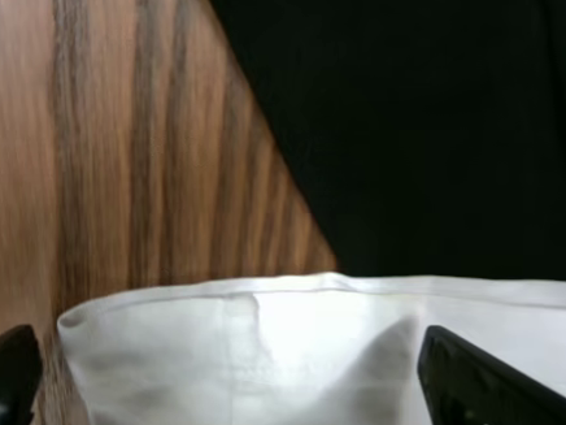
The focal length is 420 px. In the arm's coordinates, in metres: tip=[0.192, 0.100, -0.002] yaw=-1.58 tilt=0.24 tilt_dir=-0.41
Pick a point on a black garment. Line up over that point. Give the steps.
Black garment: pixel (447, 74)
Where the gripper would land: (224, 318)
Error right in the image ≈ 0.050 m
Error up in the image ≈ 0.060 m
Image right, in the arm's axes = (cos(yaw), sin(yaw)) = (cos(-1.58), sin(-1.58)) = (-0.009, -1.000)
Image up, in the arm's axes = (-sin(yaw), cos(yaw)) = (1.000, -0.009)
Move = error right · image right + error up · image up = 0.050 · (-0.009, -1.000) + 0.060 · (1.000, -0.009) = (0.060, -0.051) m
New position = tip + move = (0.192, 0.100) + (0.060, -0.051) = (0.252, 0.049) m
Length of the move = √(0.060² + (-0.051)²) = 0.079 m
Lined up before the move (within 0.02 m)? 0.079 ≥ 0.02, so no
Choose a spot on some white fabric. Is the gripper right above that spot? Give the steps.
White fabric: pixel (282, 352)
Where the gripper would land: (224, 318)
Error right in the image ≈ 0.016 m
Error up in the image ≈ -0.012 m
Image right, in the arm's axes = (cos(yaw), sin(yaw)) = (cos(-1.58), sin(-1.58)) = (-0.009, -1.000)
Image up, in the arm's axes = (-sin(yaw), cos(yaw)) = (1.000, -0.009)
Move = error right · image right + error up · image up = 0.016 · (-0.009, -1.000) + (-0.012) · (1.000, -0.009) = (-0.012, -0.016) m
New position = tip + move = (0.192, 0.100) + (-0.012, -0.016) = (0.180, 0.084) m
Length of the move = √((-0.012)² + (-0.016)²) = 0.02000 m
Lined up (within 0.02 m)? 0.02000 ≥ 0.02, so no
